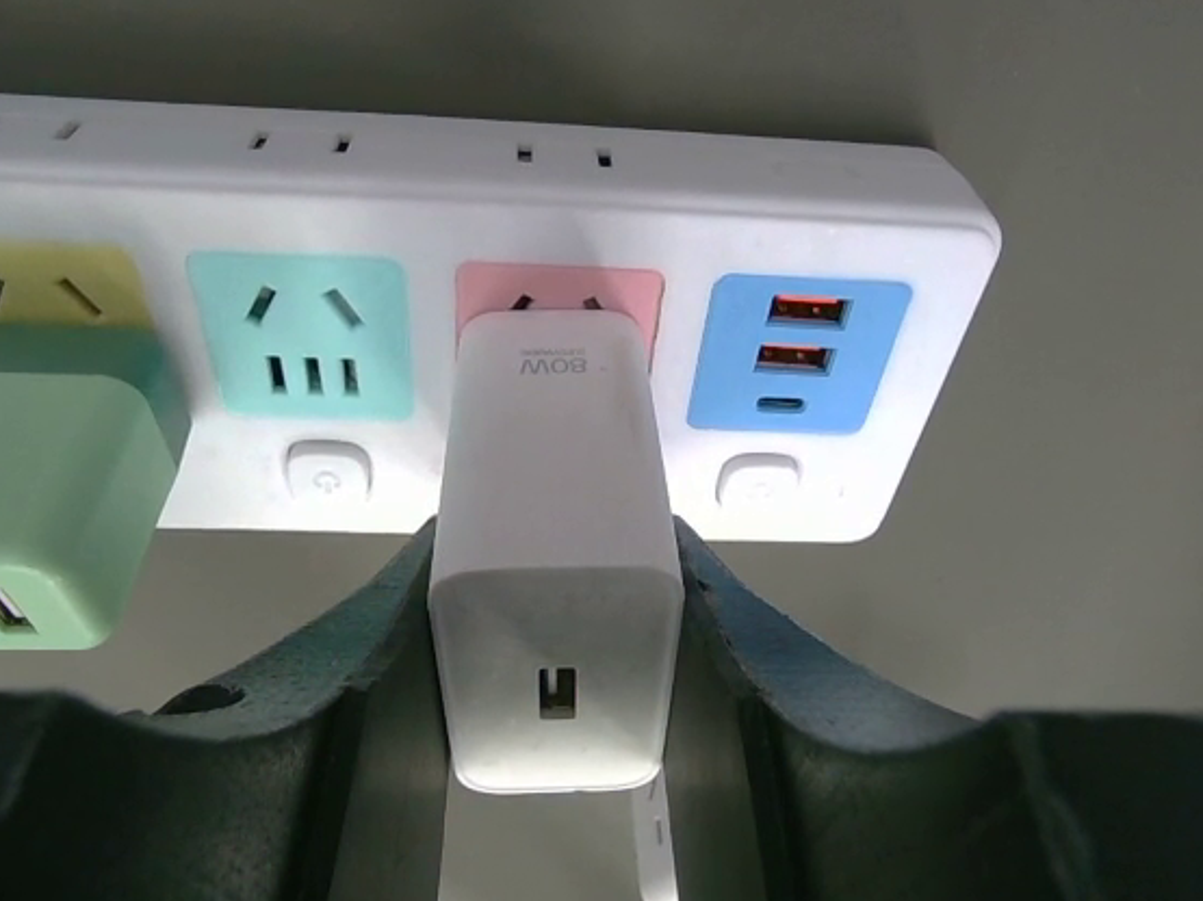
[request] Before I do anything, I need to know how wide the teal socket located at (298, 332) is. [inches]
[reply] 1.2
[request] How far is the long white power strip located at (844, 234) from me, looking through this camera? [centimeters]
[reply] 12.8
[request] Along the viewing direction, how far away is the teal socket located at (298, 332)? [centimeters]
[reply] 13.2
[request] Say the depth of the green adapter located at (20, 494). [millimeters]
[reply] 105
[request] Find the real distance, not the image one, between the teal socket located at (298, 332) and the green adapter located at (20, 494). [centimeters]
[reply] 4.4
